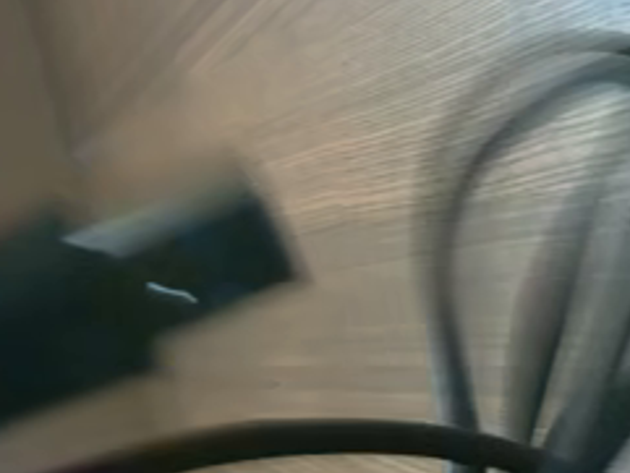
**Question:** Estimate depth: point (270, 411). Give it in inches. Round it.
**Answer:** 23

**Question:** Estimate depth: point (398, 301). Give it in inches. Round it.
**Answer:** 16

**Question:** Estimate depth: point (283, 84). Give it in inches. Round it.
**Answer:** 18

